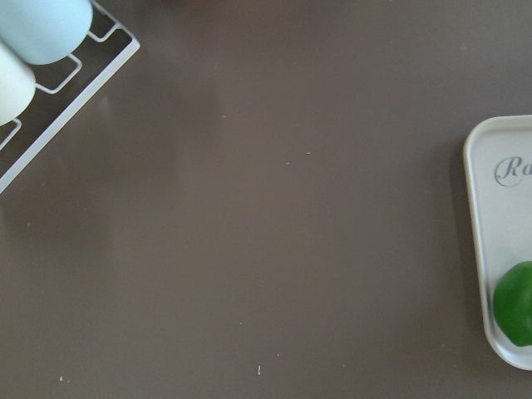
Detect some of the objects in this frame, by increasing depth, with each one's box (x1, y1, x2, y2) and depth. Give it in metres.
- light blue cup: [0, 0, 92, 65]; 0.288 m
- white cup: [0, 42, 36, 126]; 0.301 m
- white tray: [464, 116, 532, 370]; 0.356 m
- white wire rack: [0, 1, 140, 194]; 0.387 m

